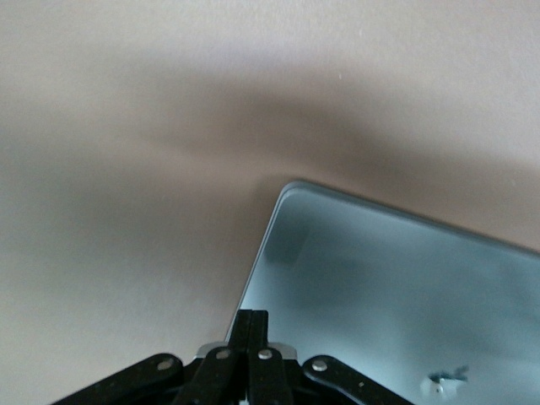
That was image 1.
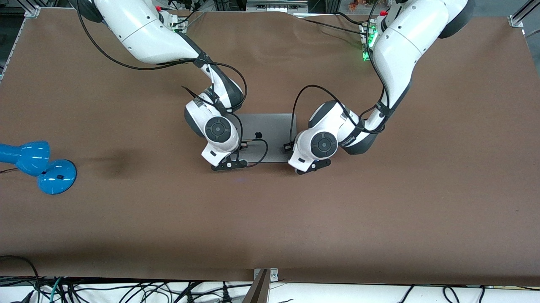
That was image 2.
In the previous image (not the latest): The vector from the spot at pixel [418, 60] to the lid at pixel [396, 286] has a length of 12 centimetres.
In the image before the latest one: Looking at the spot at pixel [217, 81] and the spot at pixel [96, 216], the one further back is the spot at pixel [96, 216].
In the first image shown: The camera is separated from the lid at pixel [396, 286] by 19 centimetres.
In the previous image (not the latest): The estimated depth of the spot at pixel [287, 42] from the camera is 14 centimetres.
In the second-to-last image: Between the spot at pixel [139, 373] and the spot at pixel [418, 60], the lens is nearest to the spot at pixel [139, 373].
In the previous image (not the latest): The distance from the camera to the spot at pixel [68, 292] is 20 centimetres.
